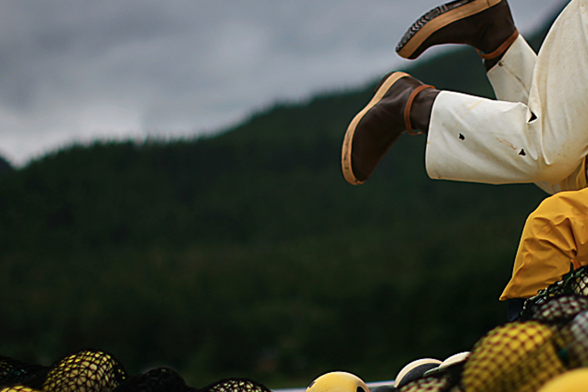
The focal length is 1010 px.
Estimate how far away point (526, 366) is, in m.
1.516
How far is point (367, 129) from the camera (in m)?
2.595
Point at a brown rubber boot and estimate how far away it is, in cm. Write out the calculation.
Pixel: (465, 24)
Edge pixels: (396, 44), (511, 12)
Size in the image = √((511 - 396)² + (44 - 12)²) = 119 px
True size ≈ 31.2 cm
Distance = focal length × true size / size in the image = 1010 × 31.2 / 119 = 264.8 cm
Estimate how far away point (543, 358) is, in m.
1.525
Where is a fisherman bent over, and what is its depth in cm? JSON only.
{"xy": [575, 120], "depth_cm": 222.9}
